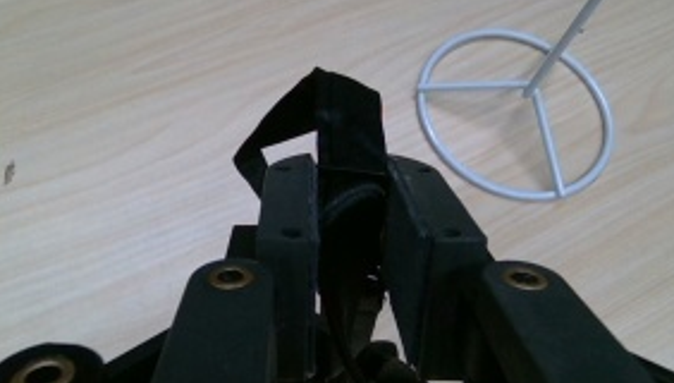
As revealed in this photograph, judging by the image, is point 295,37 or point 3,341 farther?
point 295,37

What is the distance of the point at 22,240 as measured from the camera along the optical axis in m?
0.29

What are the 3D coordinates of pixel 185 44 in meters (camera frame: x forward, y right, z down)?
(0.359, -0.106, -0.103)

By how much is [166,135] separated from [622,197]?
302 millimetres

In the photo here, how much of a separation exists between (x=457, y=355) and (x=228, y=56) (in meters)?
0.31

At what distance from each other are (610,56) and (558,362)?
0.41 metres

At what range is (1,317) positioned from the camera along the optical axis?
10.66 inches

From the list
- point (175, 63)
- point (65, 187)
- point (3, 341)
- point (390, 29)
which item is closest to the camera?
point (3, 341)

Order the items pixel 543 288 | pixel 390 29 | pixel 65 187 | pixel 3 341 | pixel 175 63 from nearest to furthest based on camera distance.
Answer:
pixel 543 288
pixel 3 341
pixel 65 187
pixel 175 63
pixel 390 29

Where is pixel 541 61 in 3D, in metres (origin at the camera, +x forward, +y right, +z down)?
(0.391, 0.151, -0.096)

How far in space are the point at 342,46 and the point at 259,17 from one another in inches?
2.54

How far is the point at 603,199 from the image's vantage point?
348mm

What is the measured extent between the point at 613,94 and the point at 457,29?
122 millimetres

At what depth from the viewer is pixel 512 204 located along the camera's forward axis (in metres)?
0.34

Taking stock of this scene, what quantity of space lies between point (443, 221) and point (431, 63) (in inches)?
11.84

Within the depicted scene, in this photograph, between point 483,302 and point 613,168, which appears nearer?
point 483,302

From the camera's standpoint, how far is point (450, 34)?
1.284 feet

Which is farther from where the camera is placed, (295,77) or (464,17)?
(464,17)

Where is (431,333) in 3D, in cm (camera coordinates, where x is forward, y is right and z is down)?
(8.7, 1.6, 2.4)

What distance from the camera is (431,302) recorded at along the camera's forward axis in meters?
0.09

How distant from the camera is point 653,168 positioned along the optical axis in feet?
1.19

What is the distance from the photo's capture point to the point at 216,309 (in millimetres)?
68

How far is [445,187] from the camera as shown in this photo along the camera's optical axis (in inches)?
3.99
